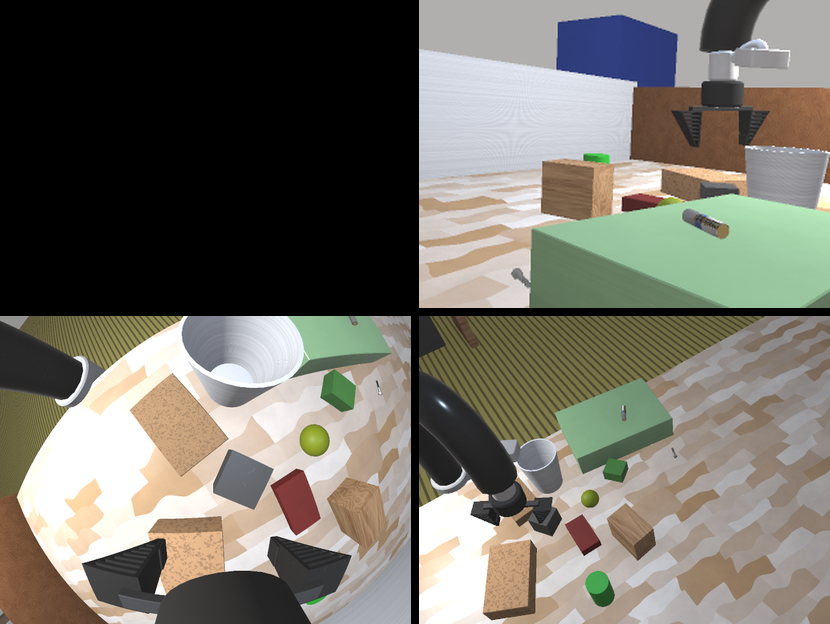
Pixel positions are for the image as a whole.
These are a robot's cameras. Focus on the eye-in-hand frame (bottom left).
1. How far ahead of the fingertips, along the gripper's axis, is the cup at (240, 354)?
0.062 metres
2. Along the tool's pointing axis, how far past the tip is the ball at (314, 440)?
0.052 metres
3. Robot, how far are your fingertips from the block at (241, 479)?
0.071 metres
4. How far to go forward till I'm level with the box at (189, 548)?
0.057 metres
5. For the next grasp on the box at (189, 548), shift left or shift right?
Left
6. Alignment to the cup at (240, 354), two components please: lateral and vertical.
0.030 metres right, 0.188 metres up
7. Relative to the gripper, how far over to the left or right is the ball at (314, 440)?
0.112 metres right
